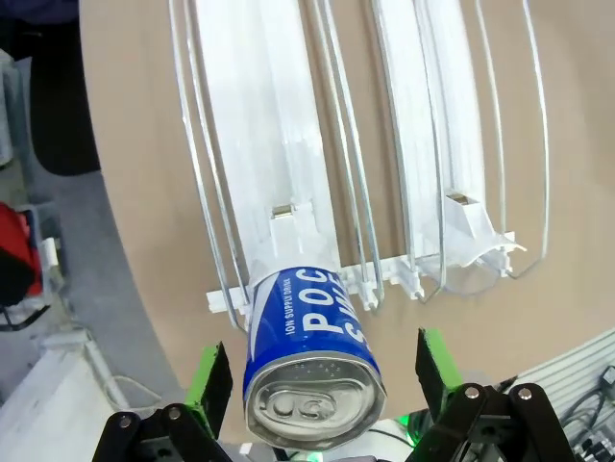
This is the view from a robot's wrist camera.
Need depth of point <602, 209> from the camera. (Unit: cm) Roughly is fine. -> 26cm
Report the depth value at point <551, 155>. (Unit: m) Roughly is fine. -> 0.24m
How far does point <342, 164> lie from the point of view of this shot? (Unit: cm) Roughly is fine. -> 23cm
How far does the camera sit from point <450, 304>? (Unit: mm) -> 275mm
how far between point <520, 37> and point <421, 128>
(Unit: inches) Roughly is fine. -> 5in
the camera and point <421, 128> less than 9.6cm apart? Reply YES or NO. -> NO
